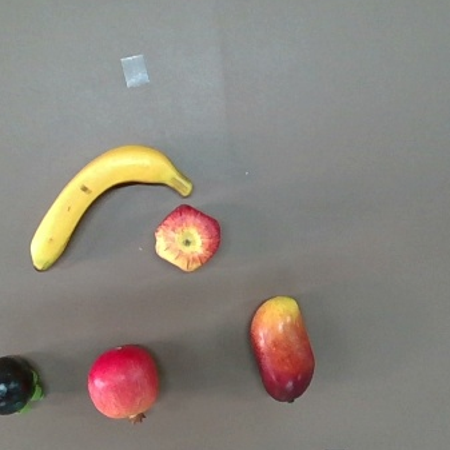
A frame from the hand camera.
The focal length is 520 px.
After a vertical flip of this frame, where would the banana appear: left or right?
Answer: Left.
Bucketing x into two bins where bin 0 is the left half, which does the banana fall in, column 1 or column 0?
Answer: Column 0.
